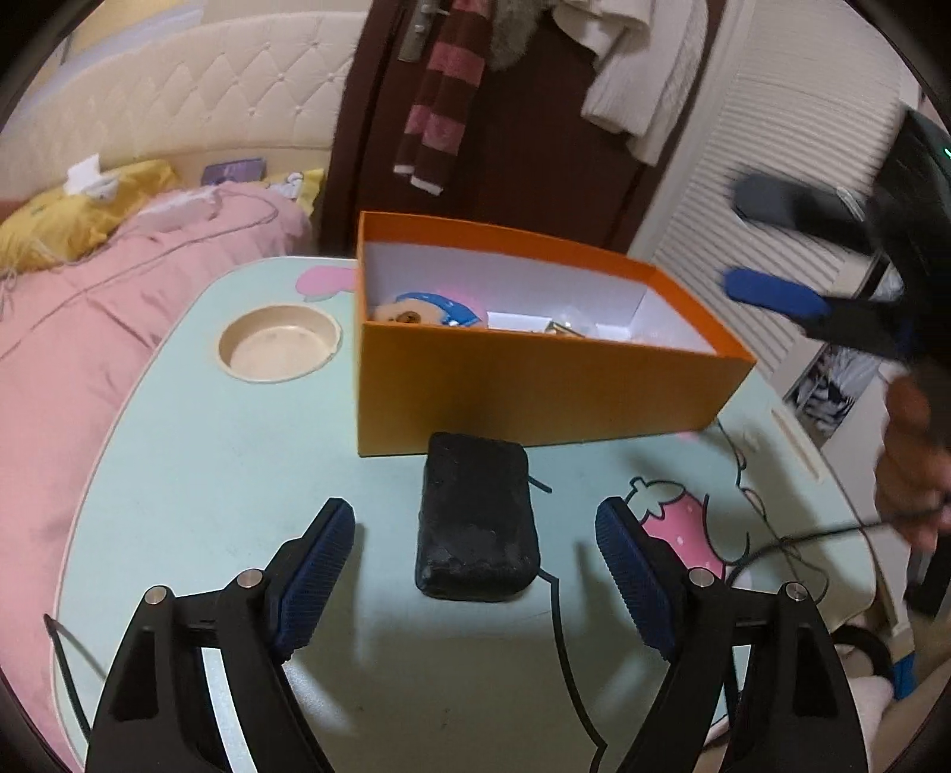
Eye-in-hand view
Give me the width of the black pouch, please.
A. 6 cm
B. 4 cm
B
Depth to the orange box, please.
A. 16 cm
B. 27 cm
A
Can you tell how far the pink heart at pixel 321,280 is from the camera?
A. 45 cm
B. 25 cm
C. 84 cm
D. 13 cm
B
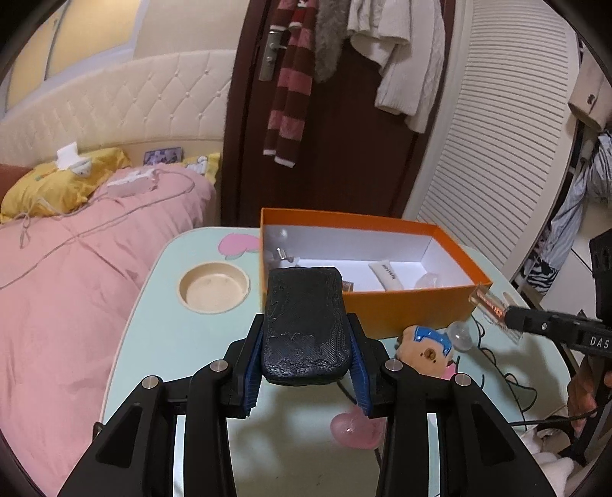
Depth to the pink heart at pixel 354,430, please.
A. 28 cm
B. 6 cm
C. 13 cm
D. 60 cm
C
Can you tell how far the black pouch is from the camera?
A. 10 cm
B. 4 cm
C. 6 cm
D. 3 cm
A
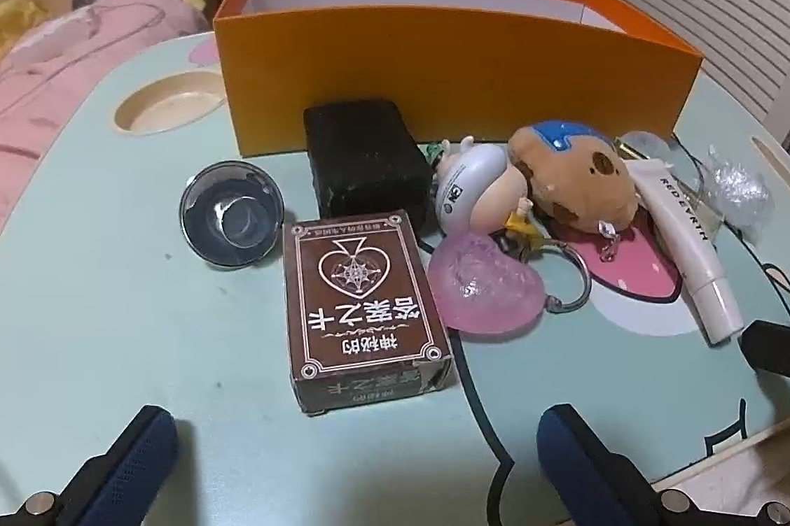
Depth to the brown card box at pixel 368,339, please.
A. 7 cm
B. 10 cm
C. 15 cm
B
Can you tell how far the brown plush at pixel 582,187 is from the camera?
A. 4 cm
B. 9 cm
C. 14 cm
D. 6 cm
C
